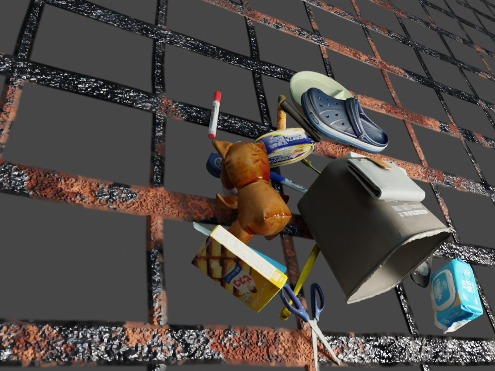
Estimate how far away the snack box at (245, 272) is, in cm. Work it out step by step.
Endpoints: (193, 222), (286, 282)
True span ~ 17.7 cm
Apparent span = sqrt((286 - 193)**2 + (282 - 222)**2) = 111 px
Focal length ~ 470 px
Distance = focal length * true span / apparent span = 470 * 17.7 / 111 = 74.9 cm
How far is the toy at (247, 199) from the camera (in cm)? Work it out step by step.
Endpoints: (228, 141), (267, 239)
True span ~ 19.3 cm
Apparent span = sqrt((267 - 228)**2 + (239 - 141)**2) = 105 px
Distance = focal length * true span / apparent span = 470 * 19.3 / 105 = 86.4 cm
